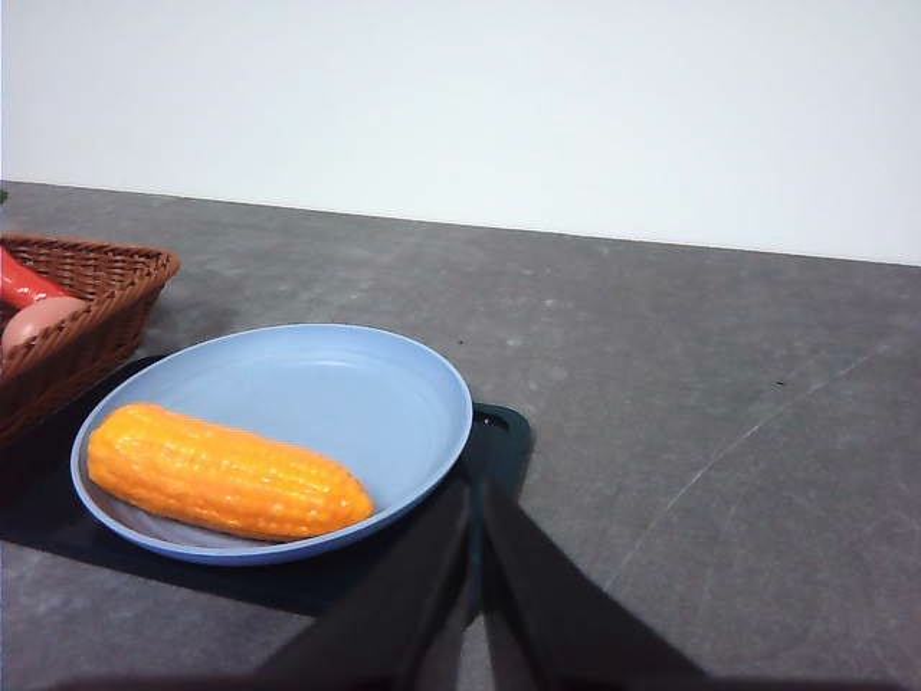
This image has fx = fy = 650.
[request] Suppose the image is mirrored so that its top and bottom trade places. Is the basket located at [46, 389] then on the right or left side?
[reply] left
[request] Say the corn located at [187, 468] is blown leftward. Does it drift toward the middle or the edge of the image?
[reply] the edge
